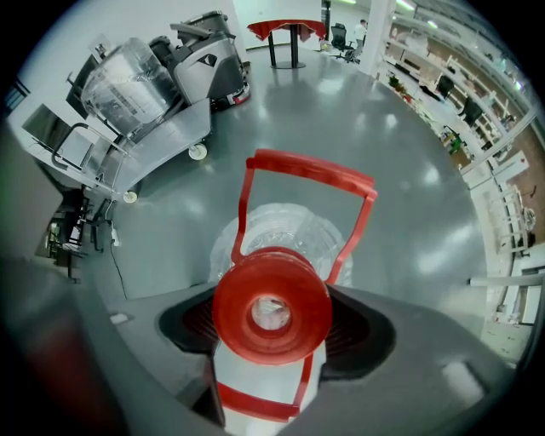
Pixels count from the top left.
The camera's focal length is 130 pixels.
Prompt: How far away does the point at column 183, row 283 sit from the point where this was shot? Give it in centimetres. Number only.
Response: 59.9

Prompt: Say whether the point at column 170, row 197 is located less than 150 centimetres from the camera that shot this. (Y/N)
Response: Y

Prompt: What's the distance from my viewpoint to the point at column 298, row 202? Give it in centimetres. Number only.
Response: 65.4

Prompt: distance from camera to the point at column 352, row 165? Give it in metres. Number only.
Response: 0.682

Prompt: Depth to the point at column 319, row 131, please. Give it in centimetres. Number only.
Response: 77.2

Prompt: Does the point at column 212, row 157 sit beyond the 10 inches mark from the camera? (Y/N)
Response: Y

